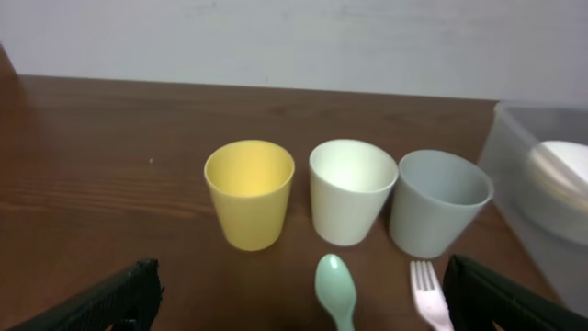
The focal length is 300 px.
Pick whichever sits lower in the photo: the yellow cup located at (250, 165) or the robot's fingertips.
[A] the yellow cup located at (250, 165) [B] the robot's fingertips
B
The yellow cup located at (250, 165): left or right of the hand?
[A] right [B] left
B
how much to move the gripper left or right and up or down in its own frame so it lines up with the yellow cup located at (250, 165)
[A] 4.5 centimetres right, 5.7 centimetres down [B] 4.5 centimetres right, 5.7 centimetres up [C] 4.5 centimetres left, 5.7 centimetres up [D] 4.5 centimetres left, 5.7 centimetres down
D
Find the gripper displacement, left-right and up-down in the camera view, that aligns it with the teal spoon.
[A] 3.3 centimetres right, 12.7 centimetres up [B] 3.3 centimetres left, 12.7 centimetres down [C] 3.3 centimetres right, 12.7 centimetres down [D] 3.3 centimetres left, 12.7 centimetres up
C
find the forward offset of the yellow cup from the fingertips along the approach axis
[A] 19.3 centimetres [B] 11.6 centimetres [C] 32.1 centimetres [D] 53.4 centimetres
A
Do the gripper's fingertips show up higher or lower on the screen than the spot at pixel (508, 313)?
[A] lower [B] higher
B
